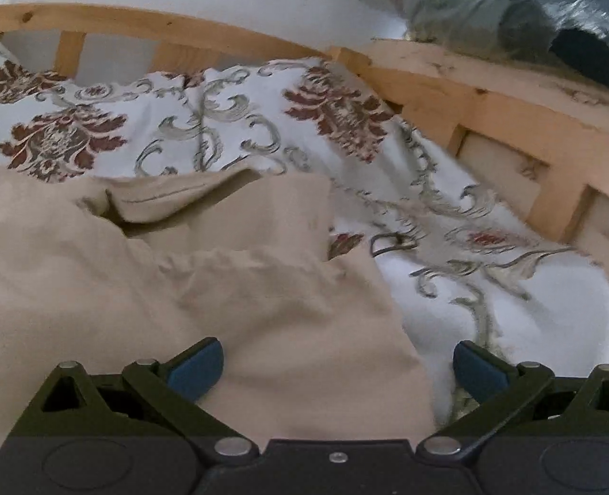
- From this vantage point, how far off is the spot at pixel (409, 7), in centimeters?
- about 43.7 centimeters
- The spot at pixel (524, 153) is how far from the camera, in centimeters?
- about 32.4 centimeters
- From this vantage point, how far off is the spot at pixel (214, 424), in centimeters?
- about 6.3 centimeters
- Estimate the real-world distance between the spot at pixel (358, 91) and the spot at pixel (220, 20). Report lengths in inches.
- about 13.0 inches
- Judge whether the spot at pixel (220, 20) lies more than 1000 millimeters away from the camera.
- no
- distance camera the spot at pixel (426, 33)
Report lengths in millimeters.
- about 456 millimeters
